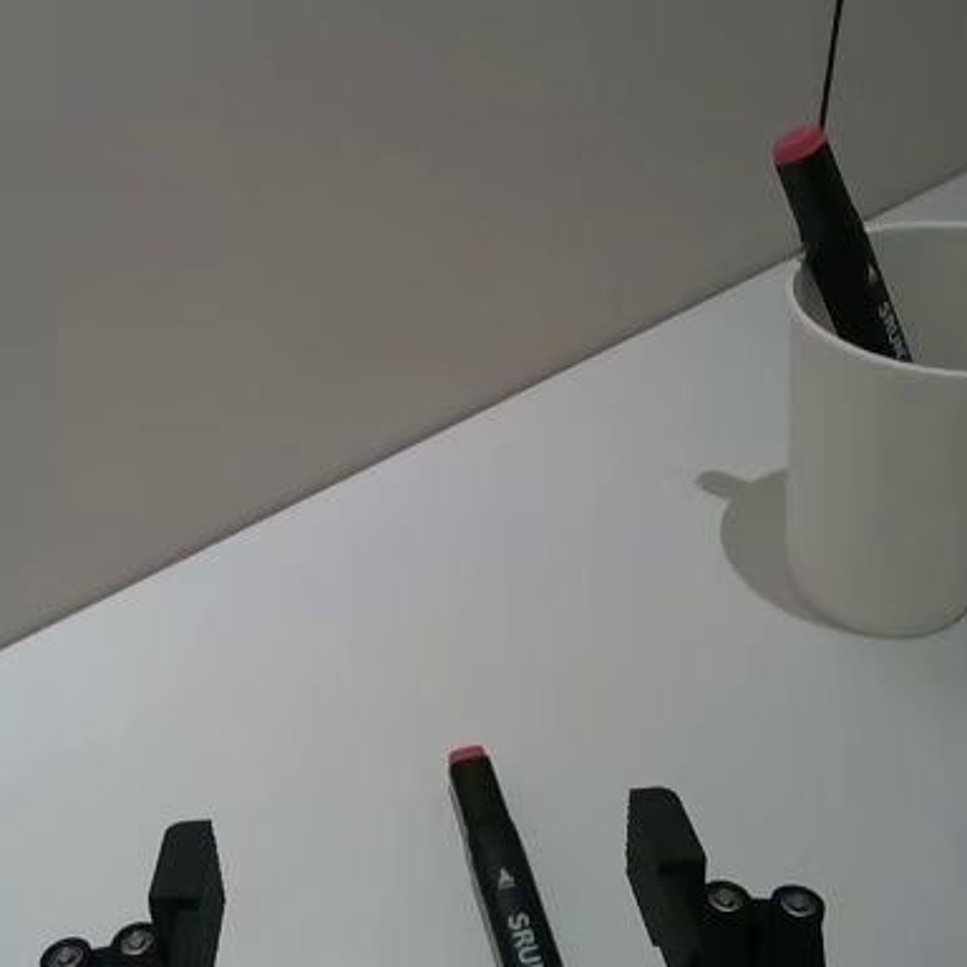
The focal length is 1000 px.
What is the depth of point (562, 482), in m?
0.409
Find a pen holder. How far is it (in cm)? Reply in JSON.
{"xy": [920, 459], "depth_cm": 27.4}
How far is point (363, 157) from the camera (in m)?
0.357
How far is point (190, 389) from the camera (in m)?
0.363
